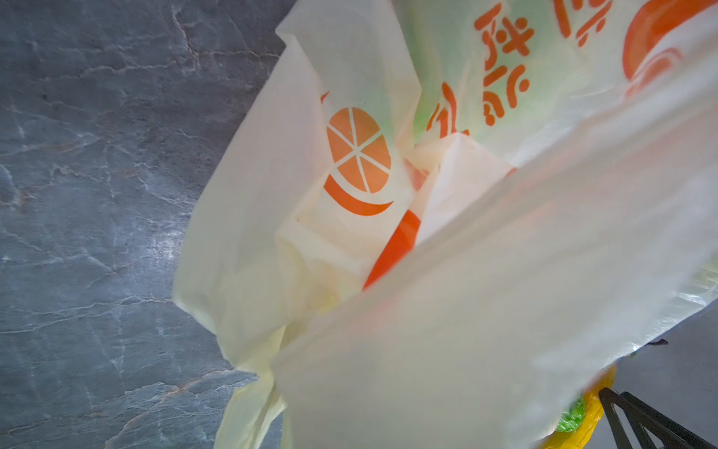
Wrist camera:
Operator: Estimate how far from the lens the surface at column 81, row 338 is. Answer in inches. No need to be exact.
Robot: Approximately 5 in
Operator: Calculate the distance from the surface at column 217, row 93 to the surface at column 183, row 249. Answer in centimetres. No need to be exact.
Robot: Approximately 8 cm
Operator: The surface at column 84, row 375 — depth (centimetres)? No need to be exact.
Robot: Approximately 14 cm
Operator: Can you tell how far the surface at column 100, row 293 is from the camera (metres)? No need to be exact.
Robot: Approximately 0.13 m
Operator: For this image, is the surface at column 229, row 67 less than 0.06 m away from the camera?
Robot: No
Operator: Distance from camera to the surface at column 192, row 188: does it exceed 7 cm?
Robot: Yes
